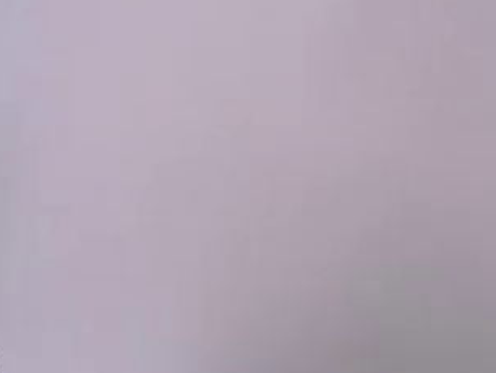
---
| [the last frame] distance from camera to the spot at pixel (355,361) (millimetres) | 236 |
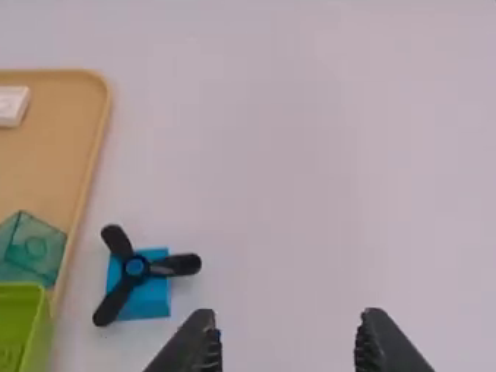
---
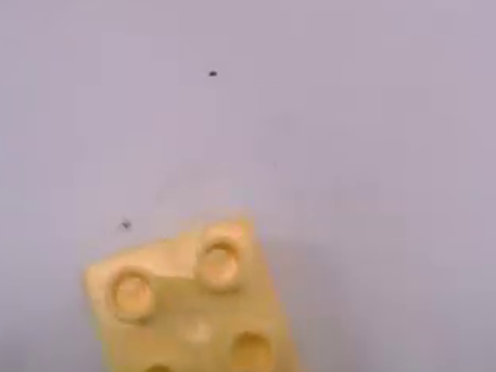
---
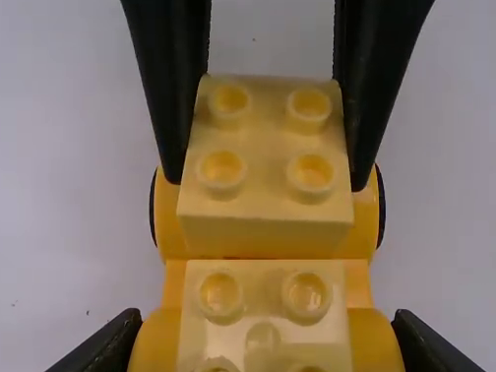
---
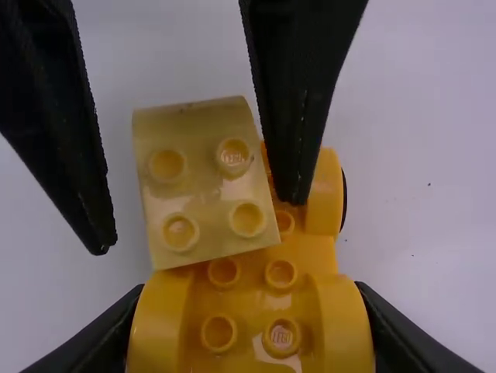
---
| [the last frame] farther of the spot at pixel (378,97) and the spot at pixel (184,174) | spot at pixel (378,97) |
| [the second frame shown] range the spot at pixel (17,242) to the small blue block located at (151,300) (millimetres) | 79 |
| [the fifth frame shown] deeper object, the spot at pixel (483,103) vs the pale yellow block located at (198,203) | spot at pixel (483,103) |
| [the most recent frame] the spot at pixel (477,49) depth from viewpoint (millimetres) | 192 |
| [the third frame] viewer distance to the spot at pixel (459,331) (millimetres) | 136 |
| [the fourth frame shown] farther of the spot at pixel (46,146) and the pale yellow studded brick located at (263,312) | spot at pixel (46,146) |
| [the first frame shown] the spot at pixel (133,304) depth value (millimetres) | 249 |
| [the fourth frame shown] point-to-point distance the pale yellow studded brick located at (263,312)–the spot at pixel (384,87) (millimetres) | 47 |
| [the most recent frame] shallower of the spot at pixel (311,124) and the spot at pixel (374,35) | spot at pixel (311,124) |
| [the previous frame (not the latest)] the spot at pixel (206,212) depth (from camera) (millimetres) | 73 |
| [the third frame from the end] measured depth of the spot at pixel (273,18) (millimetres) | 148 |
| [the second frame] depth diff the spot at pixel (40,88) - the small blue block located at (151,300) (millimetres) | 130 |
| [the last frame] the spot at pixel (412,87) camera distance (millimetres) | 166 |
